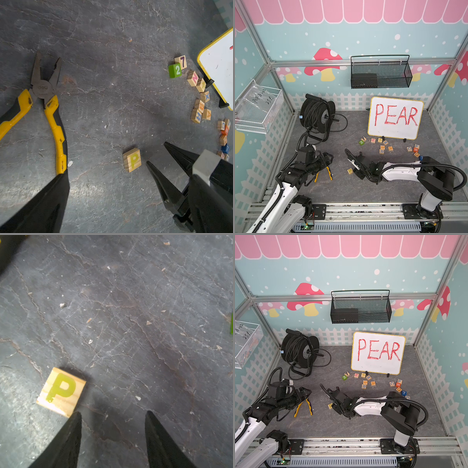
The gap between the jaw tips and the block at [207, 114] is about 16.9 inches.
